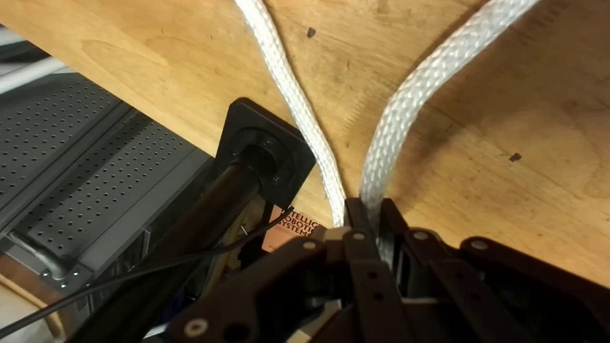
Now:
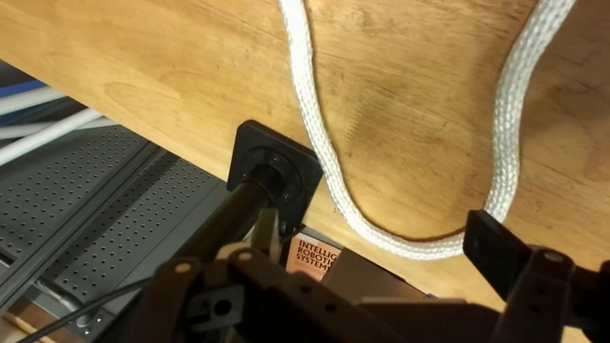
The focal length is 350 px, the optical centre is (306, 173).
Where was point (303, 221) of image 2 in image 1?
[292, 203]
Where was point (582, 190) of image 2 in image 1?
[578, 204]
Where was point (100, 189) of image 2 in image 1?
[77, 141]
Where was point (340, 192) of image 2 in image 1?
[333, 180]
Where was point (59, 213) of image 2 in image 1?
[32, 163]
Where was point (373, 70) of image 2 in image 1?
[383, 61]
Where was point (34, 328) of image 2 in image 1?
[8, 280]
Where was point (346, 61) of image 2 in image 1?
[354, 48]
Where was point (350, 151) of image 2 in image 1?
[348, 141]
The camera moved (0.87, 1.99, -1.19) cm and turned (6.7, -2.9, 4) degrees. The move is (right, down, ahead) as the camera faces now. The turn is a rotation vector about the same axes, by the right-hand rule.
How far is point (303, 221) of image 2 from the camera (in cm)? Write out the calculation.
Match in image 1: (292, 203)
Lens distortion: small
Corrected for the turn = (292, 203) rotated by (-6.7, 2.9, -4) degrees = (313, 245)
Shift in y = 245 − 221 = 24 px
Pixels from centre = 245 − 173 = 72 px
Depth = (focal length × move down − pixels from centre × move ahead) ÷ shift = (350 × 1.99 − 72 × (-1.19)) ÷ 24 = (696.5 − (-85.68)) ÷ 24 = 782.18 ÷ 24 = 32.6 cm
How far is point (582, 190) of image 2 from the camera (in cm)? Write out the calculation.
Match in image 1: (578, 204)
Lens distortion: small
Corrected for the turn = (578, 204) rotated by (-6.7, 2.9, -4) degrees = (615, 227)
Shift in y = 227 − 190 = 37 px
Pixels from centre = 227 − 173 = 54 px
Depth = (focal length × move down − pixels from centre × move ahead) ÷ shift = (350 × 1.99 − 54 × (-1.19)) ÷ 37 = (696.5 − (-64.26)) ÷ 37 = 760.76 ÷ 37 = 20.6 cm
